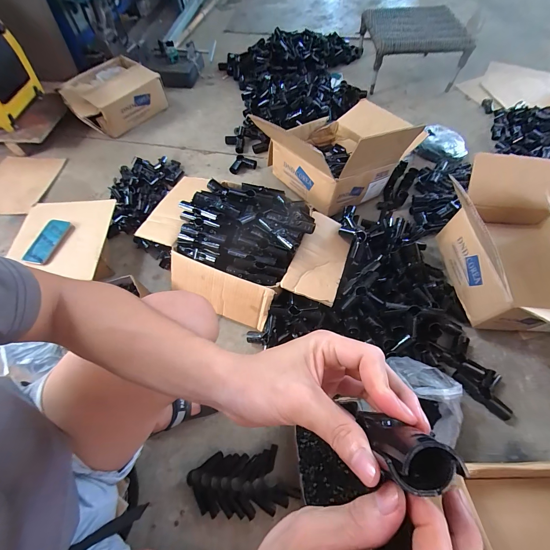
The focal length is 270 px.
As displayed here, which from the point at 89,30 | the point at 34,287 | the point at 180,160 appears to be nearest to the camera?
the point at 34,287

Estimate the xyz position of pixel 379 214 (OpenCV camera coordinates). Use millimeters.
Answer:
(375, -220, 991)

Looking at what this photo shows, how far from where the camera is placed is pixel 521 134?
1.132 metres

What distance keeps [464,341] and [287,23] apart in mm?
2227

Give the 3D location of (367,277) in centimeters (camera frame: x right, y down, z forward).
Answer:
(24.1, 0.7, 71.5)

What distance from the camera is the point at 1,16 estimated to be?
118.4cm

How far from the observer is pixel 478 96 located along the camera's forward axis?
1.331 metres

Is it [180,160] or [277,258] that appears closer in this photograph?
[277,258]

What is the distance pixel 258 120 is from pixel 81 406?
0.800m

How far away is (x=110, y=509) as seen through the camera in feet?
1.360

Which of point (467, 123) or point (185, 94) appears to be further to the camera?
point (185, 94)

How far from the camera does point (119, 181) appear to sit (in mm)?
1011

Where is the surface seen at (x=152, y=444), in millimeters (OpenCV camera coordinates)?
(-283, 391, 634)

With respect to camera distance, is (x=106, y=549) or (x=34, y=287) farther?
(x=106, y=549)

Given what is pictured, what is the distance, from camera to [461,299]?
2.522 feet

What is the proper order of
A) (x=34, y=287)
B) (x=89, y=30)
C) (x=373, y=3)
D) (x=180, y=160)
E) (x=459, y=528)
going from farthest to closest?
(x=373, y=3) → (x=89, y=30) → (x=180, y=160) → (x=34, y=287) → (x=459, y=528)

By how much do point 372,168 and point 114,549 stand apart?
3.267ft

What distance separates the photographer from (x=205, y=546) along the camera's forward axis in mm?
550

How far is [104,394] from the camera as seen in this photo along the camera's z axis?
34.8 centimetres

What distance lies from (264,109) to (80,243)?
895 millimetres

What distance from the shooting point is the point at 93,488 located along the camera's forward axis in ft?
1.313

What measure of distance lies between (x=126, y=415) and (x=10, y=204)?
1112 mm

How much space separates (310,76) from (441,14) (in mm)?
658
